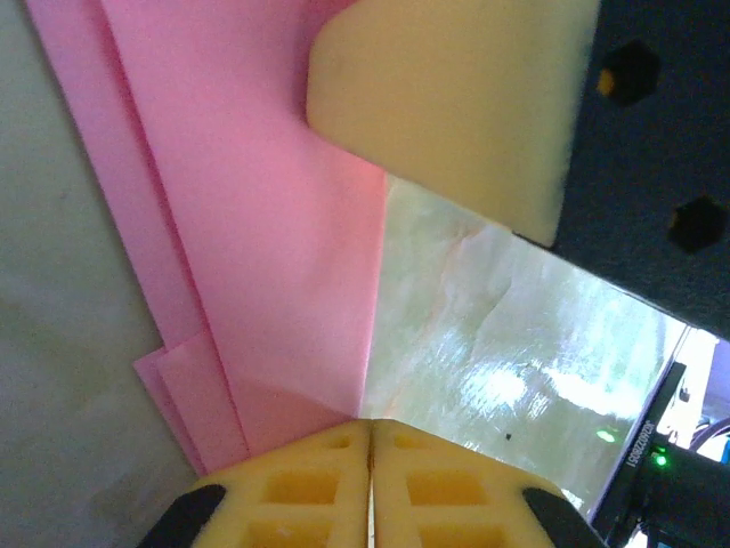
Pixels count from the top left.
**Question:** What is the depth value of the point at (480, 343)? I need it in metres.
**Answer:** The depth is 0.126 metres.

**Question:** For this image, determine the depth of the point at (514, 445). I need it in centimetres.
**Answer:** 16.3 centimetres or so.

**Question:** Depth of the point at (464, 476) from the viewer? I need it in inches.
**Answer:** 2.8 inches from the camera.

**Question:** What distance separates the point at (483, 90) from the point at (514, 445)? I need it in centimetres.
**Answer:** Close to 14.8 centimetres.

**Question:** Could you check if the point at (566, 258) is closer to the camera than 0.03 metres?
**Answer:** no

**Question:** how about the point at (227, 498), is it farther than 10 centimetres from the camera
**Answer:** no

